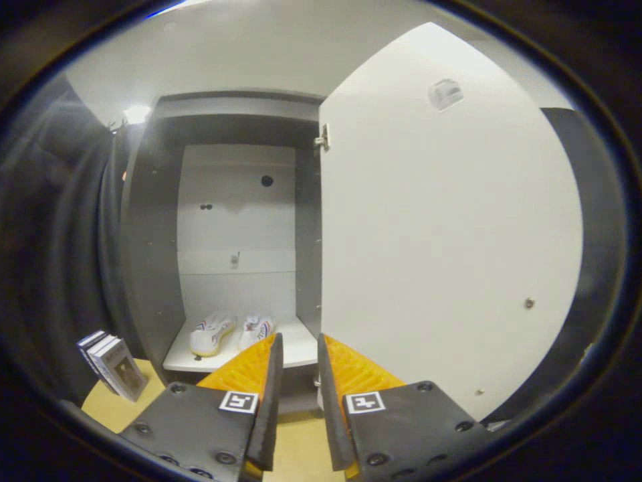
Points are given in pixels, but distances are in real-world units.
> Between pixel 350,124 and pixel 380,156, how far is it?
4.2 in.
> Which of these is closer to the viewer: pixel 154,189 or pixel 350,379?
Pixel 350,379.
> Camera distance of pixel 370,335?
11.0 in.
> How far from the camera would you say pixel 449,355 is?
6.3 in.
